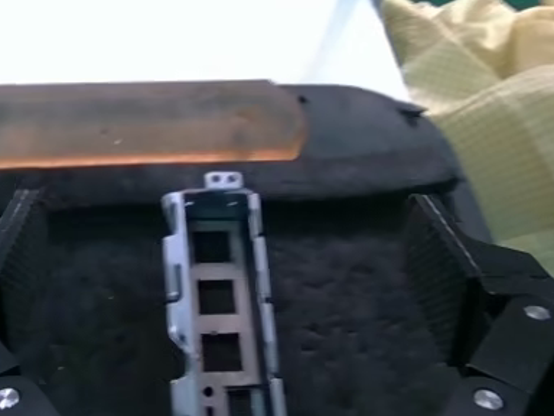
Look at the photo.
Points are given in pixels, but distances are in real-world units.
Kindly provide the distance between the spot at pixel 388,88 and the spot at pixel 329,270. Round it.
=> 5in
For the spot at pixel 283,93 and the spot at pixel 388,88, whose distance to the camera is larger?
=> The spot at pixel 388,88
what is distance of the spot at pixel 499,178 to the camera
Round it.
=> 14in
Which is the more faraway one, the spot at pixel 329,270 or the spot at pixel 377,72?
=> The spot at pixel 377,72
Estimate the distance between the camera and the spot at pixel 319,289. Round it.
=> 10in
